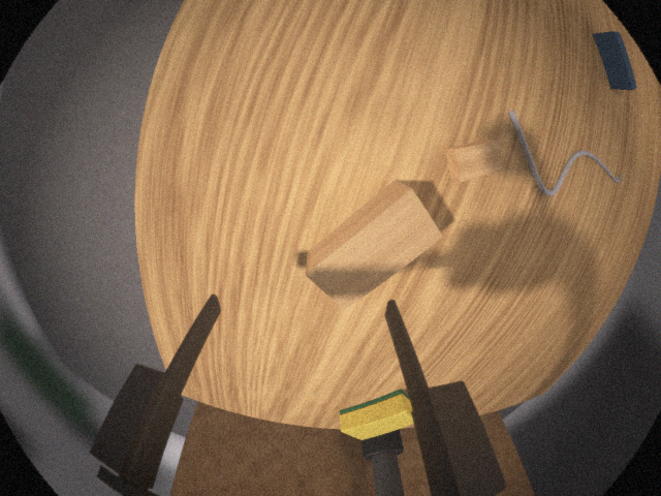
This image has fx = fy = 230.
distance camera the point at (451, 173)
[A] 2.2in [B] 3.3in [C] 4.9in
[C]
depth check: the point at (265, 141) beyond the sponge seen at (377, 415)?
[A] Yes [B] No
[B]
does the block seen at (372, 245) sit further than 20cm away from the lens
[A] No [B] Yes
[A]
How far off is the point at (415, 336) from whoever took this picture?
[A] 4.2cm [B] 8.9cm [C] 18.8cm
[C]
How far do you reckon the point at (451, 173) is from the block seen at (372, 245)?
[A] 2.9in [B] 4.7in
[A]
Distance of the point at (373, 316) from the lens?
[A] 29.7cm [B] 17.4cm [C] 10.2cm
[B]
